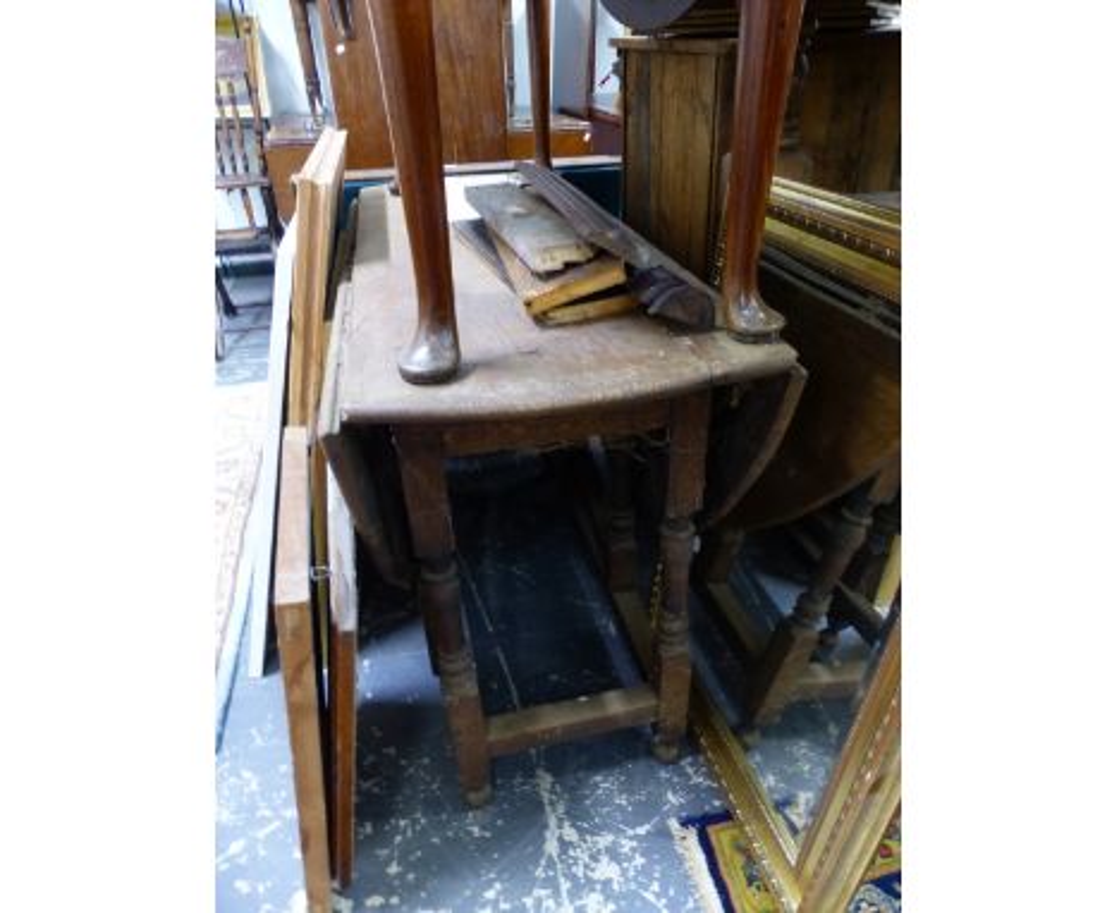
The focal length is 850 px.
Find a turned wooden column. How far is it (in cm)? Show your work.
Location: (443, 601)
Endpoints: (414, 429), (477, 801)
Apparent size = √((477 − 414)² + (801 − 429)²) = 377 px
True size ≈ 60.4 cm
Distance = focal length × true size / apparent size = 850 × 60.4 / 377 = 136.2 cm
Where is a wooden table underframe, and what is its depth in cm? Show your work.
Location: (445, 581)
Endpoints: (484, 801), (575, 414)
Apparent size = √((575 − 484)² + (801 − 414)²) = 398 px
True size ≈ 66.0 cm
Distance = focal length × true size / apparent size = 850 × 66.0 / 398 = 141.0 cm
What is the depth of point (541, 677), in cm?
186.2
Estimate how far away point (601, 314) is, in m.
1.33
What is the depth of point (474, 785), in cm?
156.0
